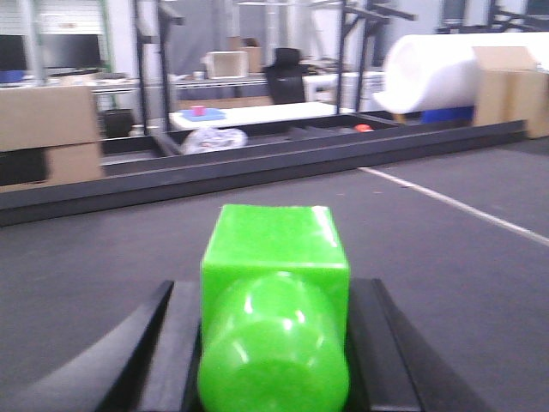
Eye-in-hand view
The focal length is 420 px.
Q1. Need depth of the belt @ x=446, y=258 from the camera. Roughly is fine. Tell me briefly.
A1. The camera depth at the belt @ x=446, y=258 is 757 mm.

Q2. Where in the image do you see the large white roll, and how far from the camera (in millimetres)?
A2. x=455, y=72, 1836 mm

Q3. Where in the image do you see the back rail, and how far from the camera (in millimetres)?
A3. x=258, y=167, 1121 mm

Q4. Which object, point x=208, y=189 or point x=341, y=142, has more distance to the camera? Answer in a sentence.
A4. Of point x=208, y=189 and point x=341, y=142, the one farther from the camera is point x=341, y=142.

